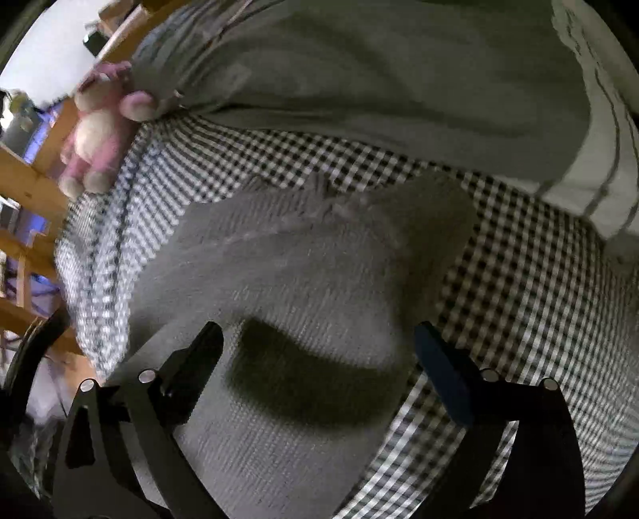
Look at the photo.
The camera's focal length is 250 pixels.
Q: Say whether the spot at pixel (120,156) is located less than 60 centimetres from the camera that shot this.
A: yes
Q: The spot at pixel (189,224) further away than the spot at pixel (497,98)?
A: yes
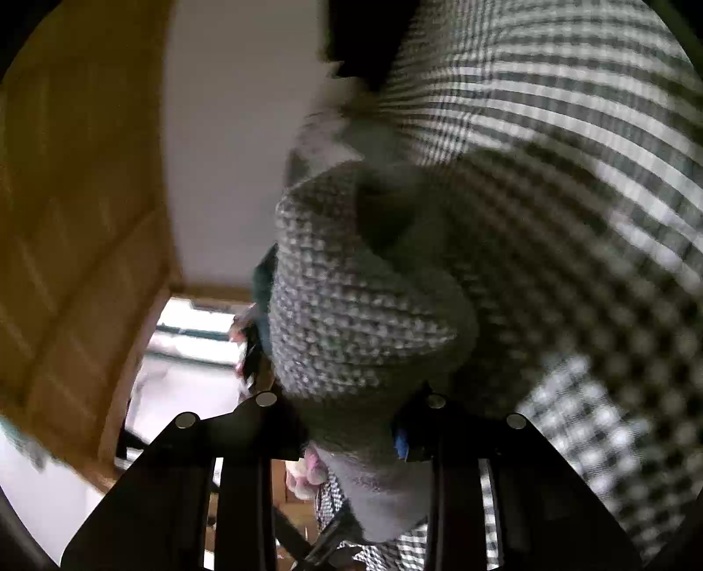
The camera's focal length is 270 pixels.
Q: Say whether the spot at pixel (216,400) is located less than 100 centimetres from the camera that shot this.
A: no
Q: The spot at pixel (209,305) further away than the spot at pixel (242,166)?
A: yes
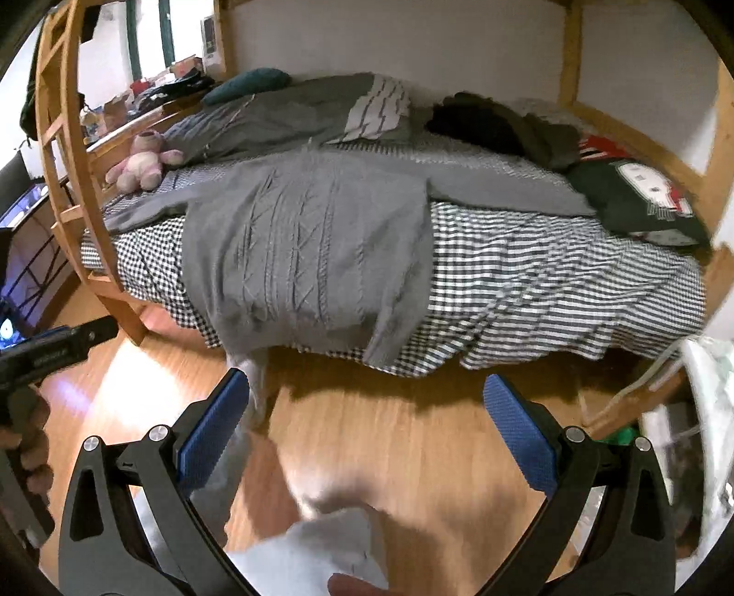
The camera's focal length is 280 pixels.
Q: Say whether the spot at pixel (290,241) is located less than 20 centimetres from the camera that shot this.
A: no
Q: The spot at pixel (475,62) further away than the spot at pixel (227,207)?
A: yes
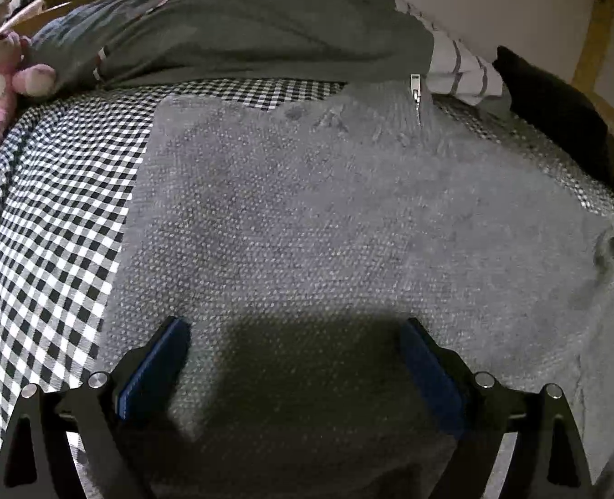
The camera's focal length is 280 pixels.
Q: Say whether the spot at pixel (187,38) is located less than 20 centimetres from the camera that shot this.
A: no
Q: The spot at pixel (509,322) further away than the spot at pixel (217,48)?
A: no
